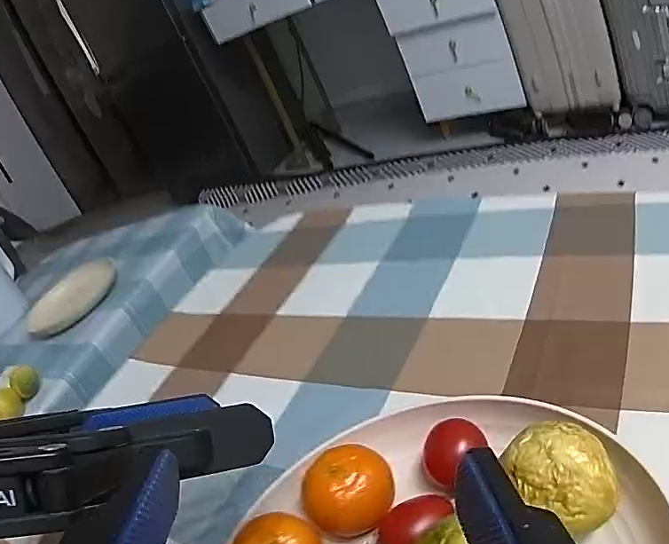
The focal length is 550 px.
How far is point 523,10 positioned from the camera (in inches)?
54.09

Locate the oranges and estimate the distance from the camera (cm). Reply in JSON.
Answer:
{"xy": [347, 490], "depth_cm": 21.9}

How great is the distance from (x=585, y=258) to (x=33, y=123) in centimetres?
296.8

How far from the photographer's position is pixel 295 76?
2.155 metres

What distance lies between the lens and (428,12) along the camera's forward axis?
1.501m

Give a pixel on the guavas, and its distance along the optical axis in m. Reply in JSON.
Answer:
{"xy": [560, 475], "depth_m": 0.174}

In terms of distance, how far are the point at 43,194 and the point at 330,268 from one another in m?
3.033

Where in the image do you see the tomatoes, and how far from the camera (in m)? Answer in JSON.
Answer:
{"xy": [447, 448], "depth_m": 0.226}

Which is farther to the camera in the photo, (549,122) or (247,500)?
(549,122)

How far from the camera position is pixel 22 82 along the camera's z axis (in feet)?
7.854

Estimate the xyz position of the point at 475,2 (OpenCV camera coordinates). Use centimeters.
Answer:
(41.1, -79.5, 142.0)

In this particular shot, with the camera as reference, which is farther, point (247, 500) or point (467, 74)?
point (467, 74)

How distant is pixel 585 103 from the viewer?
1471 millimetres

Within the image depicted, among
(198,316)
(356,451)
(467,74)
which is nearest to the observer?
(356,451)

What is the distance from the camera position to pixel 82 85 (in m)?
2.257

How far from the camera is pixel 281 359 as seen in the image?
37.8 cm

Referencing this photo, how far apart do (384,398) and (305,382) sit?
61mm

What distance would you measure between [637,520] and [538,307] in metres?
0.165

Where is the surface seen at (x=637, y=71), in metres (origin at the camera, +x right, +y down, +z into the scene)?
(0.868, -0.595, 1.319)

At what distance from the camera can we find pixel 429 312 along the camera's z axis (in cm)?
35.8
